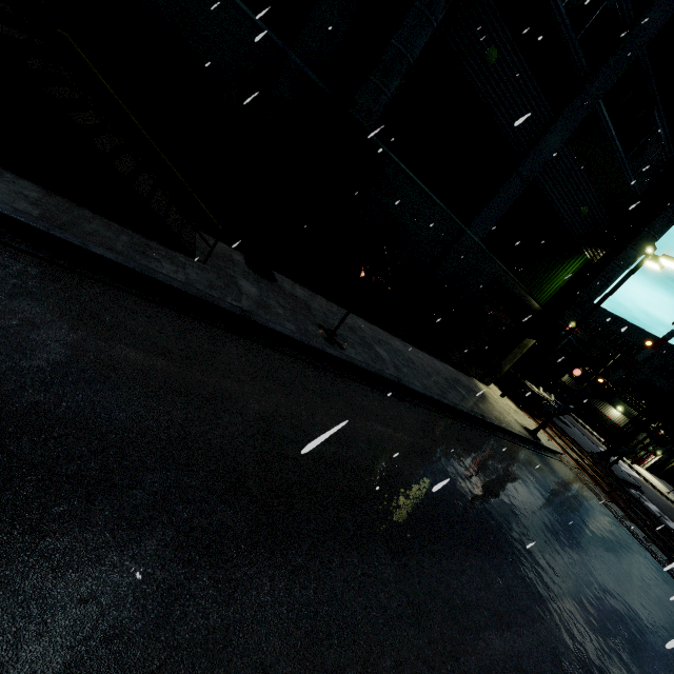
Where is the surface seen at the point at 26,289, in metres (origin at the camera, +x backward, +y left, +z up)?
(-4.35, 4.00, 0.62)

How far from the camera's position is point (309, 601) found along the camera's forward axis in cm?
338

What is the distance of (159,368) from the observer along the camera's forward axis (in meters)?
4.70

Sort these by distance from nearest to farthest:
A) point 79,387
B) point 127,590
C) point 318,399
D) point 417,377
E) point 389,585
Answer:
point 127,590, point 79,387, point 389,585, point 318,399, point 417,377

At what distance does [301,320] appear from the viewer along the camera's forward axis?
893 centimetres

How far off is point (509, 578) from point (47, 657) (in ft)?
21.3

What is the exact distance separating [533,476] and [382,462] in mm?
8322

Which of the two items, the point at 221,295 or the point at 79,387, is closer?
the point at 79,387

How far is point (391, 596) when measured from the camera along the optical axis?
4.05m

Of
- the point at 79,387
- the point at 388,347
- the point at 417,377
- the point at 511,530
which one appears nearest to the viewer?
the point at 79,387

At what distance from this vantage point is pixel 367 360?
962 centimetres

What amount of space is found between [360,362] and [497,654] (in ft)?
19.7

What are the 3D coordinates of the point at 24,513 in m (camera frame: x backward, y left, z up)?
(-2.58, 2.39, -1.35)

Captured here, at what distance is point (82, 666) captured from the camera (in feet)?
7.08

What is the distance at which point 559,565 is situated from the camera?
24.6 feet

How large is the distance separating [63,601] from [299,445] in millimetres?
3178

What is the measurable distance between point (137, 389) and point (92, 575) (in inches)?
82.6

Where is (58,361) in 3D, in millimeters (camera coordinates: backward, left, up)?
(-3795, 3137, -279)

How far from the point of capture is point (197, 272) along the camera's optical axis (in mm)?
7312

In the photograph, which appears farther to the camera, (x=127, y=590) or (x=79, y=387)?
(x=79, y=387)

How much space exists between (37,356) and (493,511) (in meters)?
8.66

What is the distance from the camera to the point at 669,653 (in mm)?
7355

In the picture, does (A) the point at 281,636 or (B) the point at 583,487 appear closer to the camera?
(A) the point at 281,636
